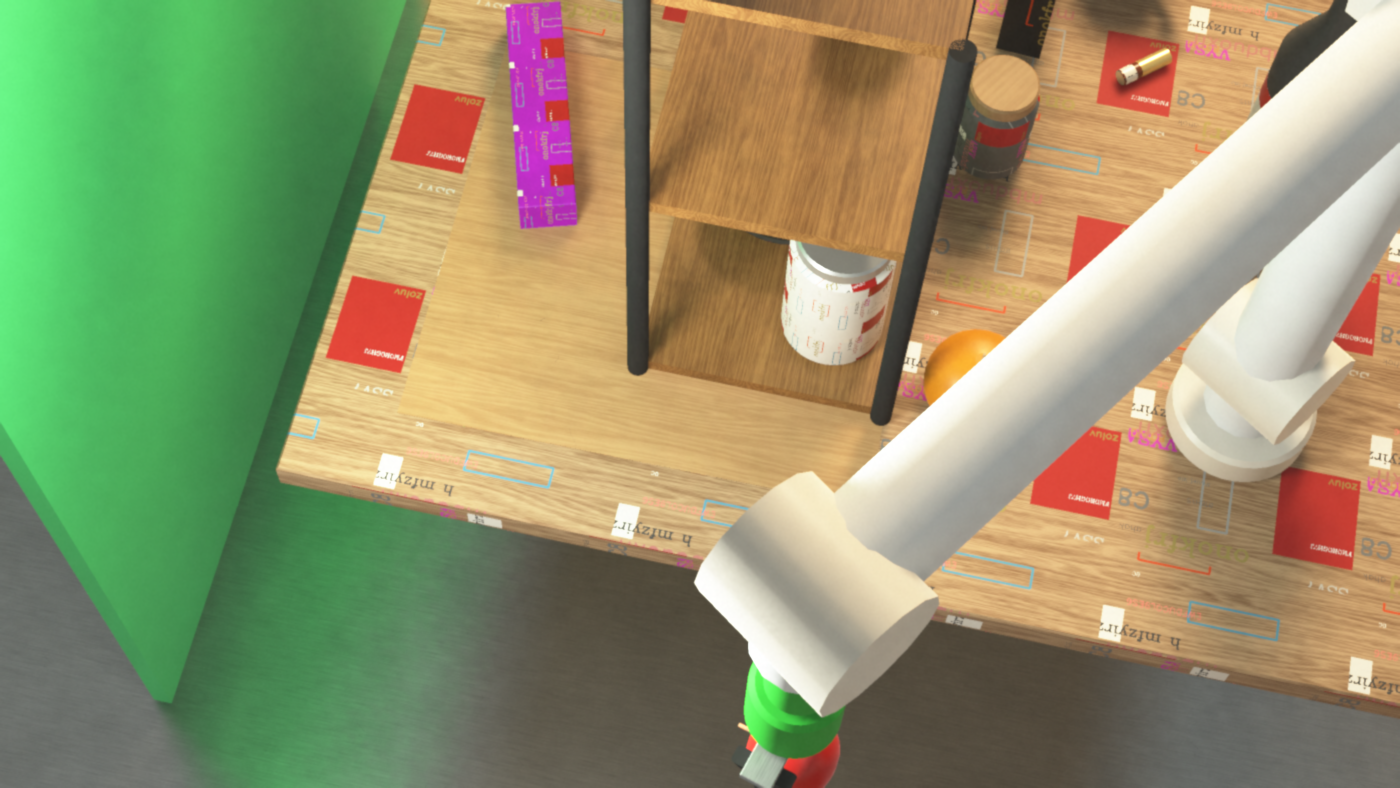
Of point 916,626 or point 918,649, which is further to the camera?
point 918,649

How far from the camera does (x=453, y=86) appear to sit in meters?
1.940

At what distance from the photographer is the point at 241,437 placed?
98.57 inches

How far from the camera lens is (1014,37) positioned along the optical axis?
1948mm

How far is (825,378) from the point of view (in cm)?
181.1

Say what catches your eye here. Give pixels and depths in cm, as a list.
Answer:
- box (540, 115): 188.6 cm
- battery (1143, 66): 194.9 cm

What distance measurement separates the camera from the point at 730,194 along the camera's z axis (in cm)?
159.2

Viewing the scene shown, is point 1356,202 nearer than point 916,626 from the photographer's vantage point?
No

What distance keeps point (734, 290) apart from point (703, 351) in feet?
0.203

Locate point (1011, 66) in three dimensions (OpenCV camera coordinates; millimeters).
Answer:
(255, -268, 1836)

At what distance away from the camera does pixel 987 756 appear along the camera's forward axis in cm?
243.9

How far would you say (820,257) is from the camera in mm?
1689

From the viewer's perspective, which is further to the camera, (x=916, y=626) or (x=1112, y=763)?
(x=1112, y=763)

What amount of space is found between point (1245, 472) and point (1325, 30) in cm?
34.8

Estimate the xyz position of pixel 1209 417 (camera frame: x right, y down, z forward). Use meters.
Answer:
(0.404, 0.019, 1.780)

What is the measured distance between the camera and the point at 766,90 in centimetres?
163.0

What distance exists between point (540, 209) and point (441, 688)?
0.784 m

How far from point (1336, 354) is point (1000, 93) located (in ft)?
1.135
